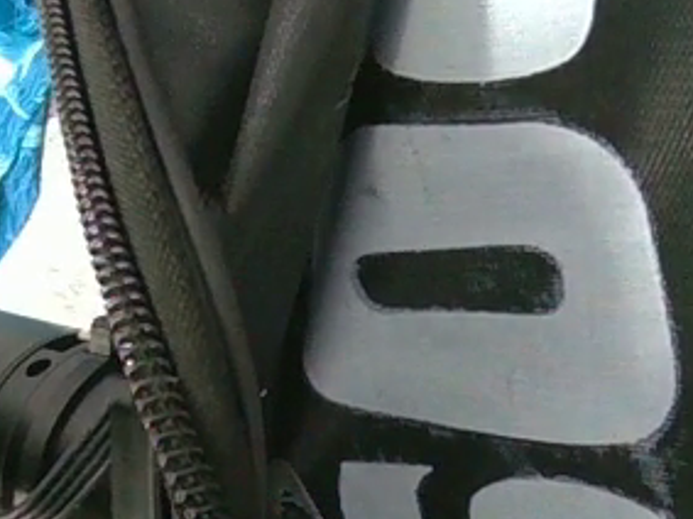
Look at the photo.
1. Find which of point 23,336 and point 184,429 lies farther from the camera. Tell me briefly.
Point 23,336 lies farther out.
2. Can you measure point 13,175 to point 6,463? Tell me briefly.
It's about 0.349 m.
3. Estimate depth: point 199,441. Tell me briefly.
Approximately 0.099 m.
